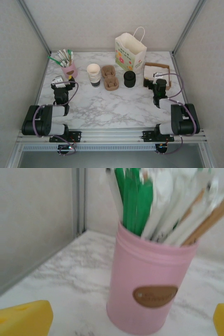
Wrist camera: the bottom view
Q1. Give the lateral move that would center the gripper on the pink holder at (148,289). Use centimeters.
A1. Roughly 1.8 cm to the right.

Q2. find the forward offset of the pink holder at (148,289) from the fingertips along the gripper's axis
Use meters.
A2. 0.081 m more.

